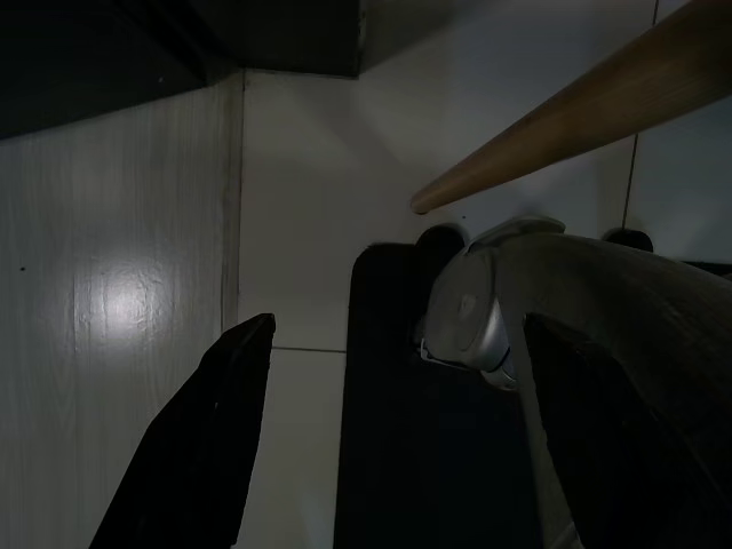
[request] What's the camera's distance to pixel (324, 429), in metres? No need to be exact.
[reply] about 0.57m
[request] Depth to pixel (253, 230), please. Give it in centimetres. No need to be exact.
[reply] about 53cm
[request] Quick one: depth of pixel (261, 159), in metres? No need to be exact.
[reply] about 0.52m
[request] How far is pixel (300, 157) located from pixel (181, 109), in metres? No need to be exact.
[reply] about 0.14m
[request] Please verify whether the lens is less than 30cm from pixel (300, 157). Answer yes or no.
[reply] no
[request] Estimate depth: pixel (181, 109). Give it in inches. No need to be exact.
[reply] about 20in
